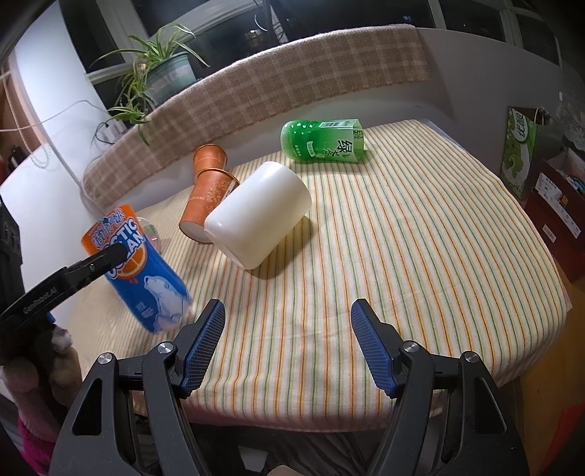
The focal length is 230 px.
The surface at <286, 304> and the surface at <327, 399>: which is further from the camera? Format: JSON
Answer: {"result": "surface at <286, 304>"}
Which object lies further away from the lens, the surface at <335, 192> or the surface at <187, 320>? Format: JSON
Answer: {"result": "surface at <335, 192>"}
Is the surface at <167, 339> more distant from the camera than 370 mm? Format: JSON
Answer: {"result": false}
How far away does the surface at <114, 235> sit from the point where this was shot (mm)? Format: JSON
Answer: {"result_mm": 154}
